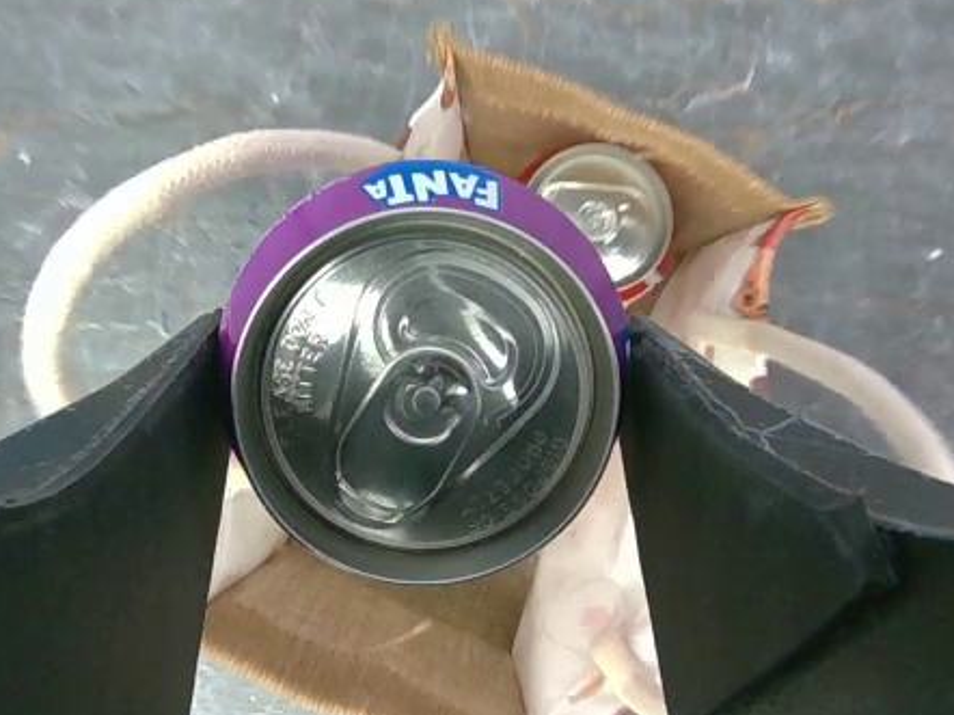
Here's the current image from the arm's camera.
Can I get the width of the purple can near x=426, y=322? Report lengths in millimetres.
56 mm, roughly.

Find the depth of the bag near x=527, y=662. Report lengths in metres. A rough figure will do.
Approximately 0.29 m.

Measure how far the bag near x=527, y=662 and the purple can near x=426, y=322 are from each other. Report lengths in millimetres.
It's about 223 mm.

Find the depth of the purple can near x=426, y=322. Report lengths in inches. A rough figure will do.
Estimated at 5 in.

